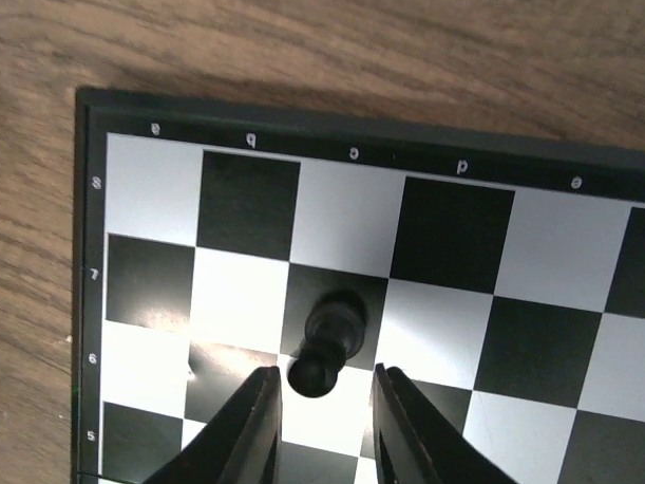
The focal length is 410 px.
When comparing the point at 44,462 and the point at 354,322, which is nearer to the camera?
the point at 354,322

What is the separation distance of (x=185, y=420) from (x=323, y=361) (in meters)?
0.082

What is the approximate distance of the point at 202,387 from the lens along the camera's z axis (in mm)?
143

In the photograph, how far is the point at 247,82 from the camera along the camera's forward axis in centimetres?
14.0

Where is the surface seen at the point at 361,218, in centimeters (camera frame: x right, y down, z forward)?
(1.2, -0.7, 12.5)

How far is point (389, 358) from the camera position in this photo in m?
0.132

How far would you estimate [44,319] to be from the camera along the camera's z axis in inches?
6.54

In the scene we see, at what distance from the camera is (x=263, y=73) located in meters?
0.139

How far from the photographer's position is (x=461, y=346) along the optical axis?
5.03 inches

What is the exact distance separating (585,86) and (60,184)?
0.185 meters

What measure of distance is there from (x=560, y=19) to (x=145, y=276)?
0.508ft

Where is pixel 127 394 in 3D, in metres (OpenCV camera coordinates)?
(-0.071, 0.055, 0.148)

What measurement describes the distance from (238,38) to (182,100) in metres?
0.031

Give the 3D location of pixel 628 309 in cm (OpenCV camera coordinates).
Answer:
(8.9, 2.0, 11.9)

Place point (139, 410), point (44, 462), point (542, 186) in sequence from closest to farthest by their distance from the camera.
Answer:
1. point (542, 186)
2. point (139, 410)
3. point (44, 462)

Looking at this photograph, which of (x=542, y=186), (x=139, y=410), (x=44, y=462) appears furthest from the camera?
(x=44, y=462)

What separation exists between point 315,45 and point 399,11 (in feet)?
0.094

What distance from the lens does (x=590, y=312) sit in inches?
4.75

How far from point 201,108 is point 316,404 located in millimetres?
103

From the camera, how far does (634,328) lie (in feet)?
0.393

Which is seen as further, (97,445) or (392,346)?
(97,445)

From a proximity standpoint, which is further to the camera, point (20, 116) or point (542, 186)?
point (20, 116)

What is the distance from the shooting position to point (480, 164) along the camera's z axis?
118mm
